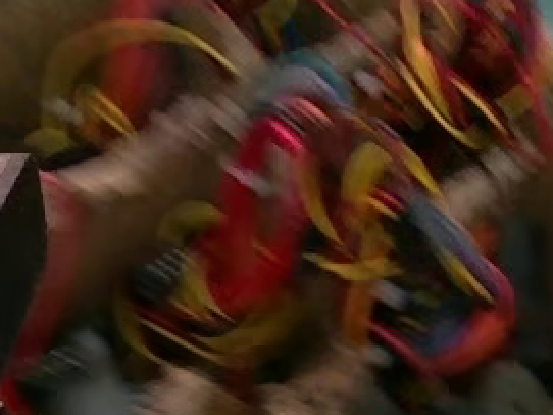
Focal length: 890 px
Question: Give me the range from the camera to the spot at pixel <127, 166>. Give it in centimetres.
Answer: around 29.9 centimetres

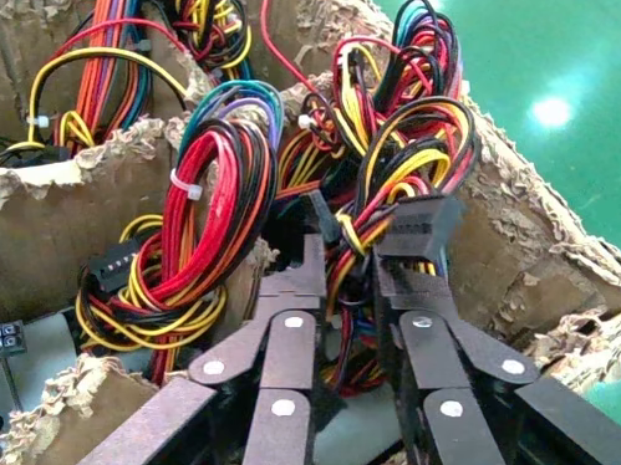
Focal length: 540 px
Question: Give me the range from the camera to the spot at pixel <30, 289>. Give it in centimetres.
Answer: around 23.4 centimetres

